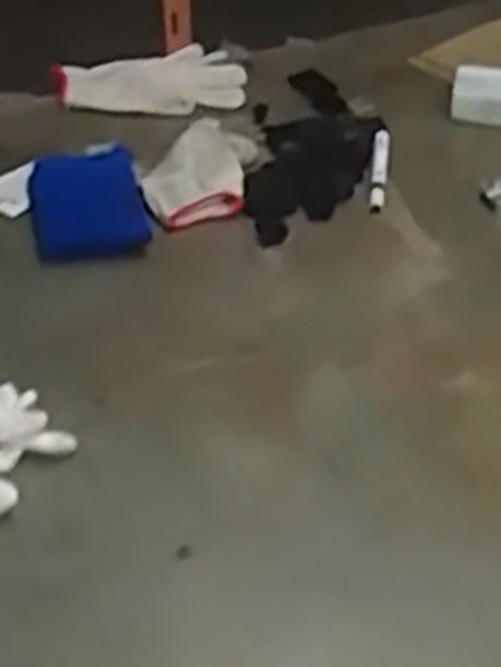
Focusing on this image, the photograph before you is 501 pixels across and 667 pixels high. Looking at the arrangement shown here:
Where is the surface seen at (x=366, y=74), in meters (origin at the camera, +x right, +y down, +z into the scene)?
(0.135, -0.302, 1.252)

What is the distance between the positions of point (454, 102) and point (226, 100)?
261 millimetres

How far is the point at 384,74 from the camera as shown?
4.131 feet

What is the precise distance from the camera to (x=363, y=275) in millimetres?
1008

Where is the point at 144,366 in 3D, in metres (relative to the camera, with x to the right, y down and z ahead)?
(-0.086, 0.026, 0.924)

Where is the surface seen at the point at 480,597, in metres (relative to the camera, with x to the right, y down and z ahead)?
(0.153, 0.175, 0.738)

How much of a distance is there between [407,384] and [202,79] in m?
0.54

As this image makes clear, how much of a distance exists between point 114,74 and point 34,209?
0.25 m

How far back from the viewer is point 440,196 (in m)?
1.10

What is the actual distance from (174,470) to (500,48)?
829 mm

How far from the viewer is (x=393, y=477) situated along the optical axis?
81.6 centimetres

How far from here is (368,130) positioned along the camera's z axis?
1177 millimetres

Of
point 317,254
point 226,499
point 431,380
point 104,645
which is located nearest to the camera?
point 104,645

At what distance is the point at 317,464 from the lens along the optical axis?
2.700 ft

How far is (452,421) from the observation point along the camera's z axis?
85.8 centimetres

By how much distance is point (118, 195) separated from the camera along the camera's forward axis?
1095 millimetres

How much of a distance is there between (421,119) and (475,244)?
219mm

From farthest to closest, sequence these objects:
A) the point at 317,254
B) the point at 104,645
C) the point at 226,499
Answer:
1. the point at 317,254
2. the point at 226,499
3. the point at 104,645

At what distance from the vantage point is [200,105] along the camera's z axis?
1238 millimetres

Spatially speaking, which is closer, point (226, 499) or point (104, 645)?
point (104, 645)

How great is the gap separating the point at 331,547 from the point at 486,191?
0.47 m

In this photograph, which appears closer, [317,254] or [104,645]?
[104,645]

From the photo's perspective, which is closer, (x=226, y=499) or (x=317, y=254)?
(x=226, y=499)
